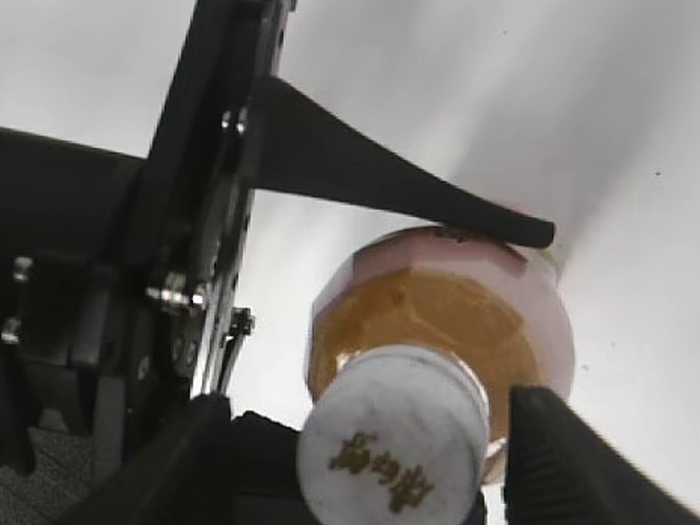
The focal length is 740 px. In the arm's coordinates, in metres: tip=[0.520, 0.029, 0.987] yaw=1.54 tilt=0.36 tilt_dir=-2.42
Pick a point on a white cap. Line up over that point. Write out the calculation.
White cap: at (392, 445)
Where the gripper would land: (370, 445)
Offset right in the image ≈ 0.005 m
Offset up in the image ≈ 0.002 m
Image right, in the arm's axes = (cos(yaw), sin(yaw)) = (cos(1.54), sin(1.54)) = (0.031, 1.000)
Image up, in the arm's axes = (-sin(yaw), cos(yaw)) = (-1.000, 0.031)
Move = offset right × image right + offset up × image up = 0.005 × (0.031, 1.000) + 0.002 × (-1.000, 0.031) = (-0.002, 0.005) m
Goal = tip + move = (0.520, 0.029) + (-0.002, 0.005) = (0.518, 0.034) m
Length of the move = √((-0.002)² + 0.005²) = 0.005 m
Lined up before the move (within 0.02 m)? 0.005 < 0.02, so yes
